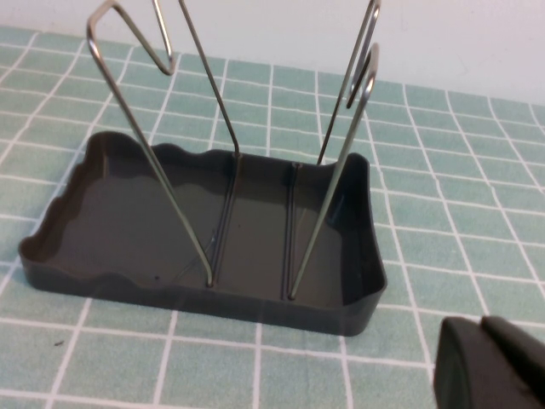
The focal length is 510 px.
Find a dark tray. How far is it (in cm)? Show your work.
Position in the image: (111, 240)
Edges: (54, 200), (377, 248)
Apparent size = √((377 - 54)² + (248 - 200)²) = 327 px
True size ≈ 27.1 cm
Depth = focal length × true size / apparent size = 510 × 27.1 / 327 = 42.3 cm
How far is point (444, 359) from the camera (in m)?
0.11
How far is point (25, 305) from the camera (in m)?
0.36
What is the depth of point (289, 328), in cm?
38.1
